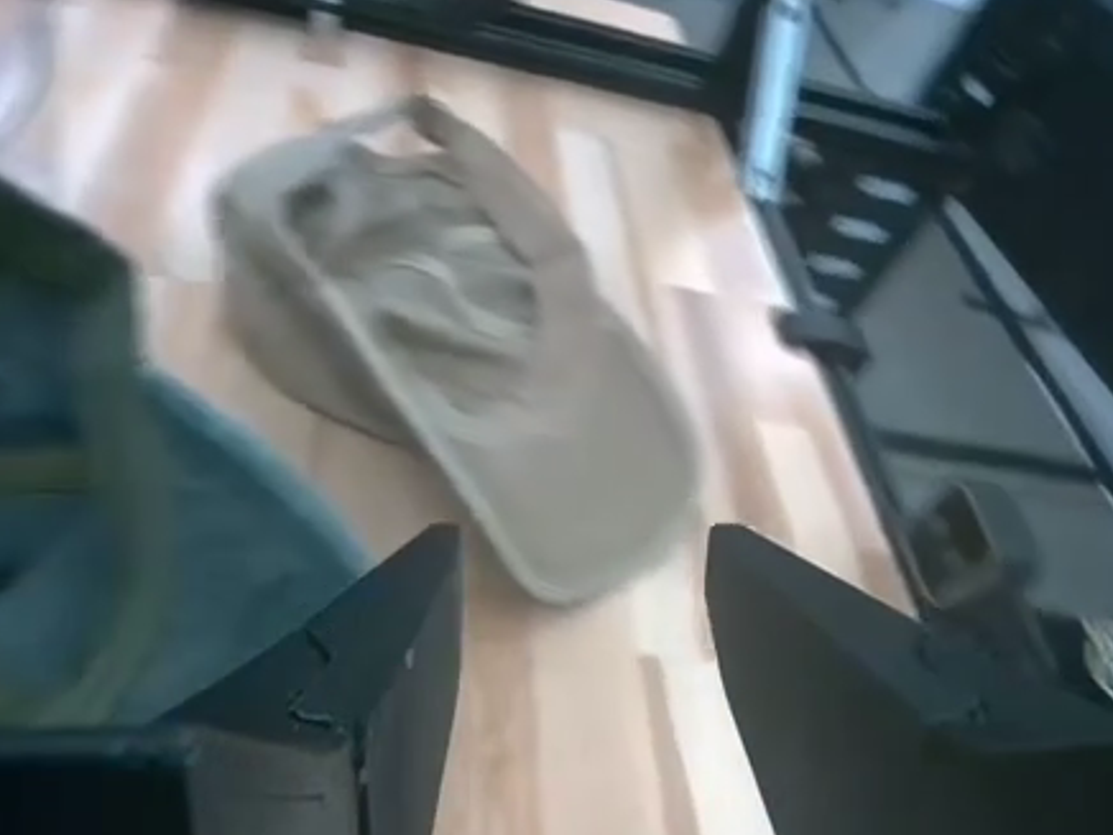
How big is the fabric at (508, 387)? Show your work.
Actual span: about 24.4 cm
Edges: (270, 149), (666, 545)
Apparent span = sqrt((666 - 270)^2 + (545 - 149)^2) = 560 px
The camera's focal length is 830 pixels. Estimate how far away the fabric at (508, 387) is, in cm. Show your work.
Distance from the camera = focal length * actual span / apparent span = 830 * 24.4 / 560 = 36.2 cm
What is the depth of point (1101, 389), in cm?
217.4
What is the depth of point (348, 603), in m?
0.08
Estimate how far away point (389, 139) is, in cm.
51.8
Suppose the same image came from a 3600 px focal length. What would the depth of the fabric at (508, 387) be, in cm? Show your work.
Distance from the camera = focal length * actual span / apparent span = 3600 * 24.4 / 560 = 156.9 cm
